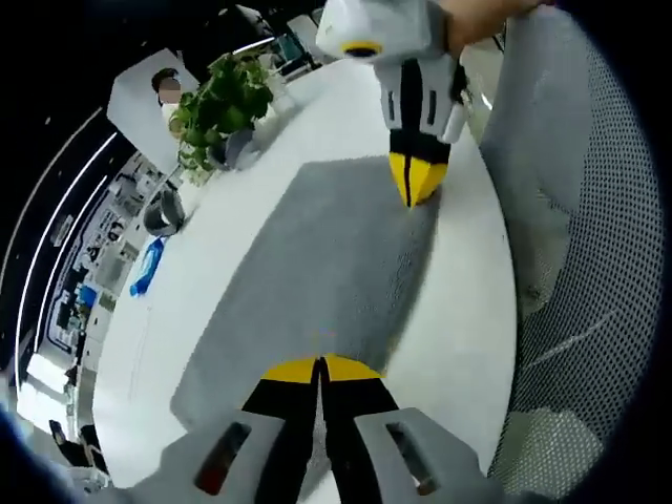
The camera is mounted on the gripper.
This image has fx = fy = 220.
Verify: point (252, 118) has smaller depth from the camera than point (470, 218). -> No
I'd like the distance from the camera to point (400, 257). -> About 18.1cm
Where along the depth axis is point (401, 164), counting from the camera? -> About 17.5cm
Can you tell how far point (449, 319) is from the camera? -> About 13.7cm
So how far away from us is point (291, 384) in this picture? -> About 7.7cm
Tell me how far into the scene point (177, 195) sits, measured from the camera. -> About 49.3cm
